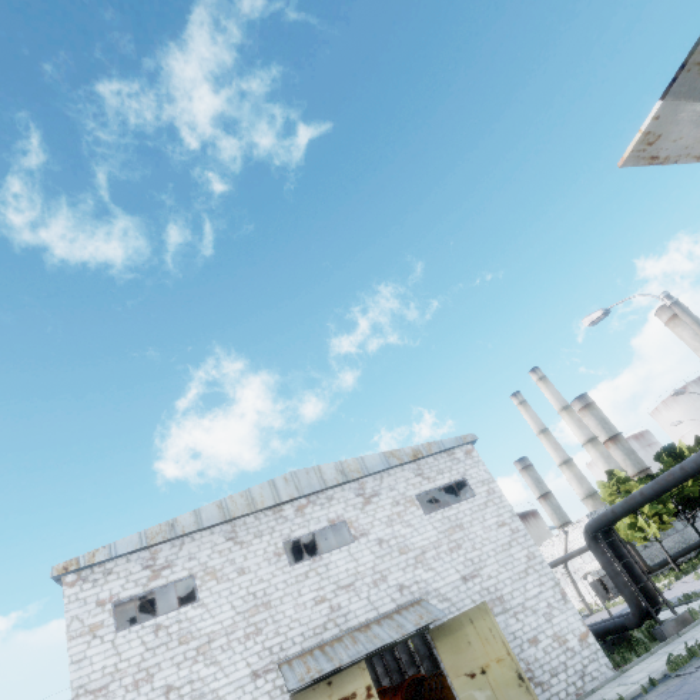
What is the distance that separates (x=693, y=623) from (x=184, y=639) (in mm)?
20677

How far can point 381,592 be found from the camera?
688 inches

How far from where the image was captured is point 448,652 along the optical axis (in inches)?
633

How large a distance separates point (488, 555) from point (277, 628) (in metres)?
9.45

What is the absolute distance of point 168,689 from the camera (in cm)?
1426

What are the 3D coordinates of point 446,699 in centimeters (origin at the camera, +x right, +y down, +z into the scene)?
(463, 1674, 2028)

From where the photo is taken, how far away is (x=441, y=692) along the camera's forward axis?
20.4 m

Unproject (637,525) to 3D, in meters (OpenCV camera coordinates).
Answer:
(25.23, 15.52, 38.64)

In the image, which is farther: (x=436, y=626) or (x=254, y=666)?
(x=436, y=626)

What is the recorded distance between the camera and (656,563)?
138ft

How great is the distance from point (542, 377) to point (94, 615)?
72811 mm

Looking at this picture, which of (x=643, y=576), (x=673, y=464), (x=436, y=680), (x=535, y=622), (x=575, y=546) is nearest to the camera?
(x=535, y=622)

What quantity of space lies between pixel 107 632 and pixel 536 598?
16.7m

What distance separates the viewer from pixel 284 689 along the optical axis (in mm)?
14782

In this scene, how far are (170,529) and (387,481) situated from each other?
9524mm

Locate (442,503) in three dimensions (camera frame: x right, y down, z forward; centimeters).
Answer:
(533, 897, 2552)

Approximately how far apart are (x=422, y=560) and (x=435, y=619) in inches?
120

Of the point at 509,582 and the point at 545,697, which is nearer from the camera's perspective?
the point at 545,697

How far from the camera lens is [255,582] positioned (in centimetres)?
1695

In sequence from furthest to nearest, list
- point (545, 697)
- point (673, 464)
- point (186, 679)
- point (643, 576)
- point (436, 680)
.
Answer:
point (673, 464)
point (436, 680)
point (643, 576)
point (545, 697)
point (186, 679)

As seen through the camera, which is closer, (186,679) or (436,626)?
(186,679)

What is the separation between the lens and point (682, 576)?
3528 centimetres

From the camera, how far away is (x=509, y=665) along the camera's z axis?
14833 millimetres
